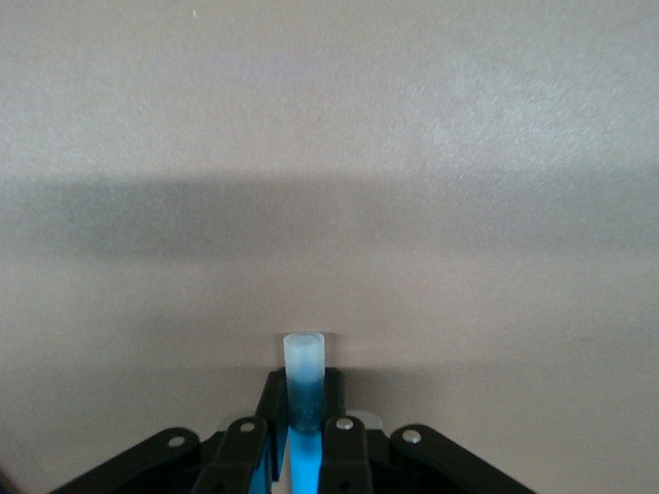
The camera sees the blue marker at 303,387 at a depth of 14.6 centimetres.
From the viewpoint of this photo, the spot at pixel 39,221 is 14.8 centimetres away.
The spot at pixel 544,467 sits 16.2 centimetres from the camera.
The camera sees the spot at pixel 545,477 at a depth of 16.3 centimetres.
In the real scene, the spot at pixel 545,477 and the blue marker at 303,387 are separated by 10.9 centimetres, point to point.
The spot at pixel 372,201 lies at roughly 14.4 centimetres from the camera.
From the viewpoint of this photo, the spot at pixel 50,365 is 15.9 centimetres away.
